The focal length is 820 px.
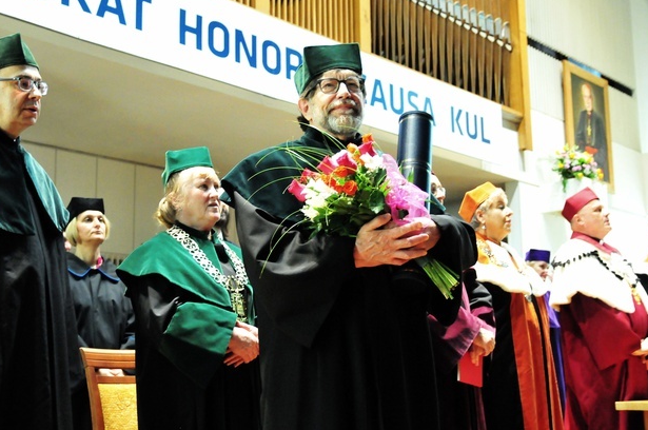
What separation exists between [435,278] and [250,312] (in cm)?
135

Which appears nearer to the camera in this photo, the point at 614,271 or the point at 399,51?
the point at 614,271

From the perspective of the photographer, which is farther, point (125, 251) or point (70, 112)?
point (125, 251)

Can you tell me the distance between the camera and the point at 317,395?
1.92 m

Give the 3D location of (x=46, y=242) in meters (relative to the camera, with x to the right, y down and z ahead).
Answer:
(-0.93, 0.09, 2.71)

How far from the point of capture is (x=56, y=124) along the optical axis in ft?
20.0

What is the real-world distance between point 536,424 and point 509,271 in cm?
75

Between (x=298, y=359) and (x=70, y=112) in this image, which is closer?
(x=298, y=359)

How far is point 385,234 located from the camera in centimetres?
184

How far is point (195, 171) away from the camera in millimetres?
3391

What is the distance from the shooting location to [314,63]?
7.77 ft

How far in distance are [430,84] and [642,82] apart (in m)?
5.70

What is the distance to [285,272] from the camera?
193 cm

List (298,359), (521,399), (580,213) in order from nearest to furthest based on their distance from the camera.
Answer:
(298,359) < (521,399) < (580,213)

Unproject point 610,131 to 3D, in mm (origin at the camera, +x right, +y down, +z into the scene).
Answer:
(3672, -1073, 10617)

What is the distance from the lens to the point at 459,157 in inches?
295

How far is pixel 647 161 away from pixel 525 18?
3.41m

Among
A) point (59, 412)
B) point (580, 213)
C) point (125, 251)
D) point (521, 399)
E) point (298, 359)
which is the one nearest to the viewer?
point (298, 359)

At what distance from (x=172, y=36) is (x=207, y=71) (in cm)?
33

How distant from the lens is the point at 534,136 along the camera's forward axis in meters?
9.17

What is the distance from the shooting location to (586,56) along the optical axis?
35.4 ft

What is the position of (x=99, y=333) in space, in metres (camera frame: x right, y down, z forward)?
(-1.22, 0.64, 4.39)

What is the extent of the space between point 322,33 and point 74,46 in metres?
2.43
